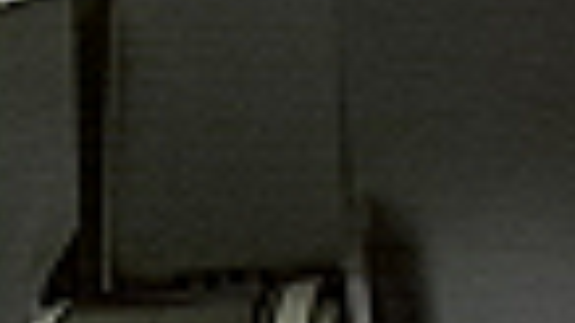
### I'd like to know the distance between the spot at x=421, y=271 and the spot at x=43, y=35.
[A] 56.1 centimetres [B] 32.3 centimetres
B

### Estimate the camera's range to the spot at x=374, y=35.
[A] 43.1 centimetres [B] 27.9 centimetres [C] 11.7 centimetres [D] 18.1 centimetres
A

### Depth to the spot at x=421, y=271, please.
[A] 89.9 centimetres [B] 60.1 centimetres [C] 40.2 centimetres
C

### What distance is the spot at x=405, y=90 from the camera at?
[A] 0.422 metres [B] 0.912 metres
A

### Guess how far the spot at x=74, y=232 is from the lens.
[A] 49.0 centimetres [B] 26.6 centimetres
A

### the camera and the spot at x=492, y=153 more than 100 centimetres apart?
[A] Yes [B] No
B

